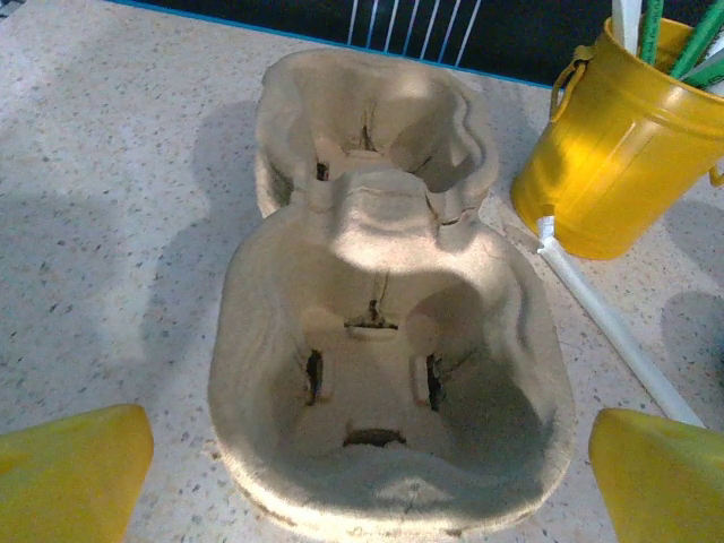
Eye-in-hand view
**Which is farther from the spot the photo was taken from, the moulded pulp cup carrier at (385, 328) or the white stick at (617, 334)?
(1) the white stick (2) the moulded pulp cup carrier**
(1)

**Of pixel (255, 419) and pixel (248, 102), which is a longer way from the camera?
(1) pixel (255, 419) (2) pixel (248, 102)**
(2)

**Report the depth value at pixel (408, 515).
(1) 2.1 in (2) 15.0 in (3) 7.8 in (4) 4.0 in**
(4)

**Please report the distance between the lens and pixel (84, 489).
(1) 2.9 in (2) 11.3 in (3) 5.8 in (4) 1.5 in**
(1)

